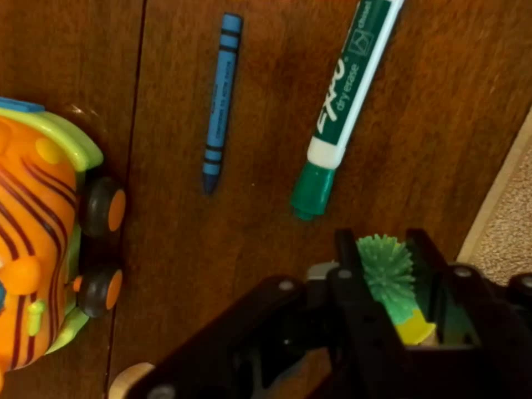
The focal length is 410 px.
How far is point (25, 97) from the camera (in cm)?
19.0
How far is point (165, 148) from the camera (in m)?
0.201
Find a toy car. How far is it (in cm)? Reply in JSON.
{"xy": [26, 201], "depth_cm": 15.3}
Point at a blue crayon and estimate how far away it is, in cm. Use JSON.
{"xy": [231, 31], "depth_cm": 17.8}
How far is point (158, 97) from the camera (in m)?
0.193
